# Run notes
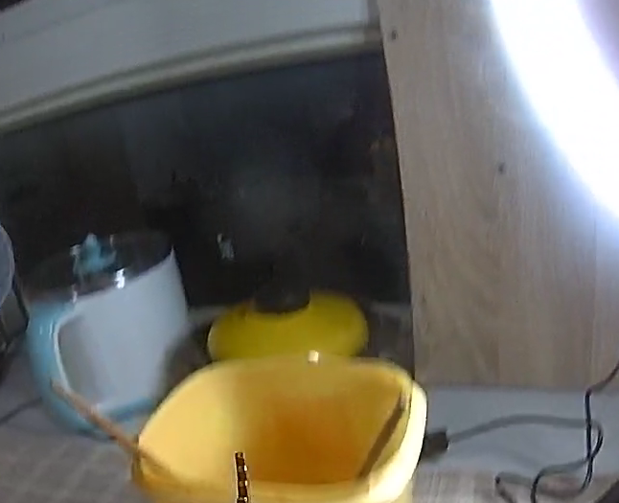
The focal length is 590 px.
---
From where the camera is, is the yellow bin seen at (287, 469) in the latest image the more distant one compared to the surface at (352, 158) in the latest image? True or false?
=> False.
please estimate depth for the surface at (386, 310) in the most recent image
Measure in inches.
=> Approx. 27.2 in.
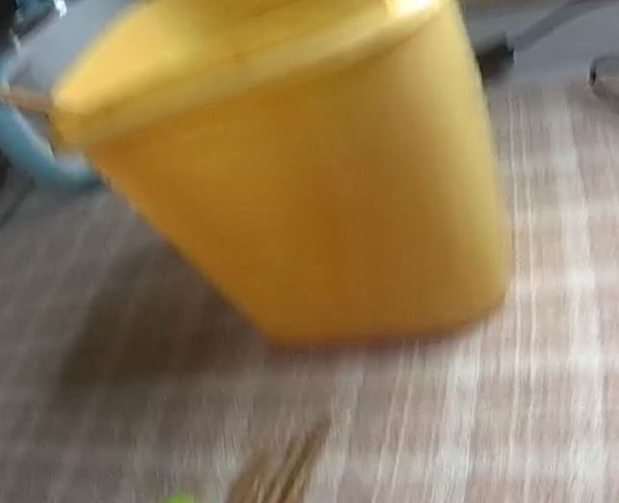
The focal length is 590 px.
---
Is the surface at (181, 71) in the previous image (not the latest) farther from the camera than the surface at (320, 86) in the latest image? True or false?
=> True.
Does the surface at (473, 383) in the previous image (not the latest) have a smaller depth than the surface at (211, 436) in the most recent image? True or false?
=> False.
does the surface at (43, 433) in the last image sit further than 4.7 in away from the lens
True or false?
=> True.
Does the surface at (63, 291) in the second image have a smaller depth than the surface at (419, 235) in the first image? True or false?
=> True.
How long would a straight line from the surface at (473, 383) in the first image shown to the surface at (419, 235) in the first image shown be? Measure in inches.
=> Approx. 6.0 in.
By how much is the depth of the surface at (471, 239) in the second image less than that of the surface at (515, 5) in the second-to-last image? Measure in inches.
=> 3.0 in.
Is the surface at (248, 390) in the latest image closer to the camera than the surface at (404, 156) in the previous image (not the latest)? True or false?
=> True.
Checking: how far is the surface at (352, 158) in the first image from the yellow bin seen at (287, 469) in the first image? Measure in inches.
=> Approx. 15.0 in.
